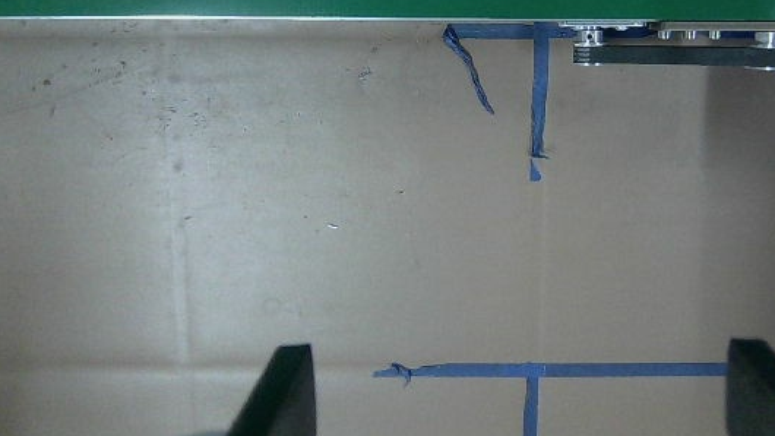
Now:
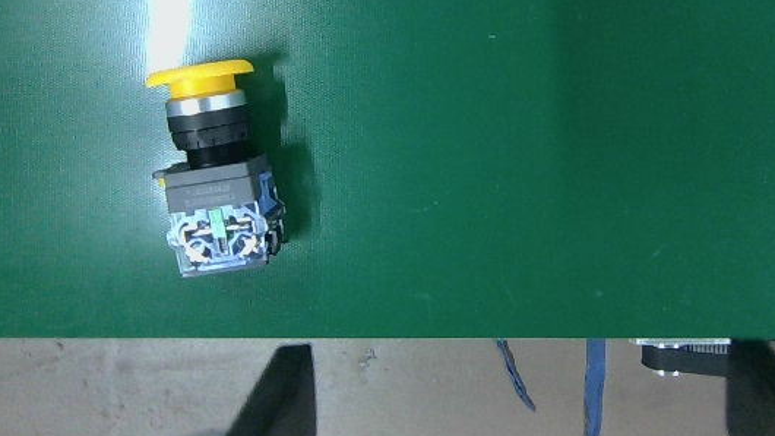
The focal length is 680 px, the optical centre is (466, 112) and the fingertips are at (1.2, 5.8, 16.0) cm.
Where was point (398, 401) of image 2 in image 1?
[389, 107]
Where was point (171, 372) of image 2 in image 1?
[212, 84]
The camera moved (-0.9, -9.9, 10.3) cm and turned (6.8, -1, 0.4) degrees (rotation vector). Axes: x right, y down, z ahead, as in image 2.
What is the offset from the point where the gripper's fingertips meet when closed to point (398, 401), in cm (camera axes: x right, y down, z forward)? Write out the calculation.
In image 1: (389, 107)
Lens distortion: small
Without the rotation = (389, 107) rotated by (-6.8, 1, -0.4) degrees = (401, 188)
Parallax in y = 188 - 401 = -213 px
Pixels from centre = 188 - 112 = 76 px
Depth = (focal length * move down - pixels from centre * move ahead) / parallax = (680 * (-9.9) - 76 * 10.3) / (-213) = (-6732 - 782.8) / (-213) = -7514.8 / (-213) = 35.3 cm
Right of the camera = (x - centre x) * depth / focal length = (398 - 466) * 35.3 / 680 = -3.5 cm
Down from the camera = (y - centre y) * depth / focal length = (401 - 112) * 35.3 / 680 = 15.0 cm
Offset = (right, down, depth) - fingertips = (-3.5, 15.0, 35.3) - (1.2, 5.8, 16.0) = (-4.7, 9.2, 19.3) cm
Would closing now pinch that exact spot? no
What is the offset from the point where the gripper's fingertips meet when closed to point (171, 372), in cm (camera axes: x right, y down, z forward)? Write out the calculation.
In image 1: (212, 84)
Lens distortion: small
Without the rotation = (212, 84) rotated by (-6.8, 1, -0.4) degrees = (225, 166)
Parallax in y = 166 - 372 = -206 px
Pixels from centre = 166 - 112 = 54 px
Depth = (focal length * move down - pixels from centre * move ahead) / parallax = (680 * (-9.9) - 54 * 10.3) / (-206) = (-6732 - 556.2) / (-206) = -7288.2 / (-206) = 35.4 cm
Right of the camera = (x - centre x) * depth / focal length = (171 - 466) * 35.4 / 680 = -15.4 cm
Down from the camera = (y - centre y) * depth / focal length = (372 - 112) * 35.4 / 680 = 13.5 cm
Offset = (right, down, depth) - fingertips = (-15.4, 13.5, 35.4) - (1.2, 5.8, 16.0) = (-16.6, 7.7, 19.4) cm
Would closing now pinch that exact spot? no
